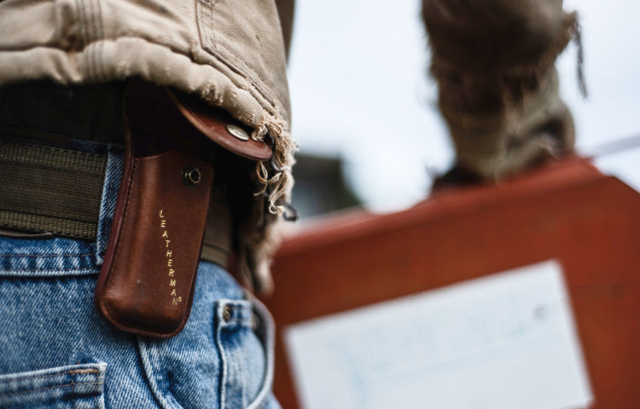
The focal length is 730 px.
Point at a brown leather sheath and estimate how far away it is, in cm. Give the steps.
Position in the image: (164, 207)
Opposite edges: (136, 332), (187, 97)
Apparent size = sqrt((187 - 136)^2 + (332 - 97)^2) = 240 px
True size ≈ 11.5 cm
Distance = focal length * true size / apparent size = 730 * 11.5 / 240 = 35.0 cm
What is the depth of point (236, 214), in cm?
44.1
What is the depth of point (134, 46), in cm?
32.5
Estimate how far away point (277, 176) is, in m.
0.388
